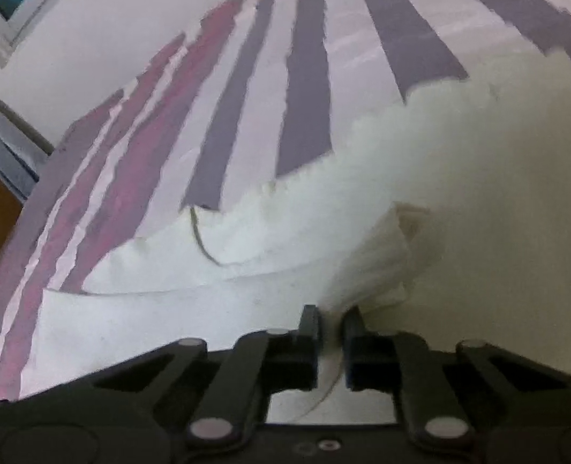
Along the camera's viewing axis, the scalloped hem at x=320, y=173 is 24.7 cm out.
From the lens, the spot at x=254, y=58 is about 50.0 cm away.
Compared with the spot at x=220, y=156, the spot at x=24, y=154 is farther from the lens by 82.2 cm.
